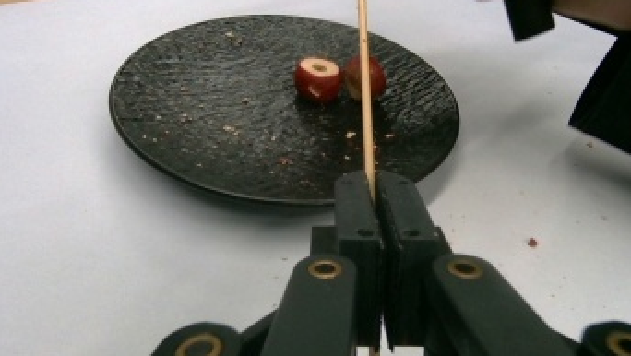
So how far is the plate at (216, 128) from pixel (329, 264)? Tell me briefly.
It comes to 175mm.
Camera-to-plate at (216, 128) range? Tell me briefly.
About 232mm.
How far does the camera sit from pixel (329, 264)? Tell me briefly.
Depth: 73mm.
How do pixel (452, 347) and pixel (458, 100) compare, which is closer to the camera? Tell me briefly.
Pixel (452, 347), it seems.
